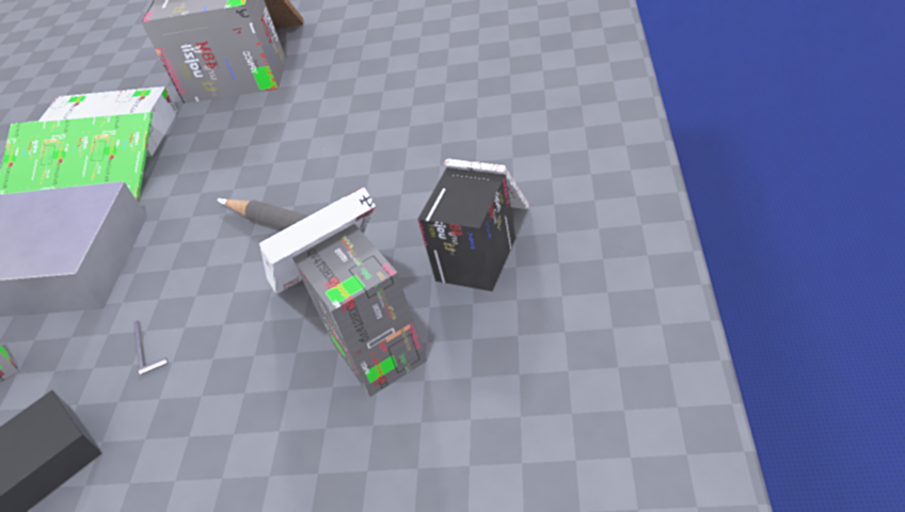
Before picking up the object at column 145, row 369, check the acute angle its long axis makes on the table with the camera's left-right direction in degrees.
67 degrees
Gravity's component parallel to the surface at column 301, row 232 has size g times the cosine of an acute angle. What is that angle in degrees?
51 degrees
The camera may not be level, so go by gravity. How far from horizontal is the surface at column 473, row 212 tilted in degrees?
0 degrees
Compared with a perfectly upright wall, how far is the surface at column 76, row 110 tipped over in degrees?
90 degrees
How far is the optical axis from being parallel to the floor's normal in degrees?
45 degrees
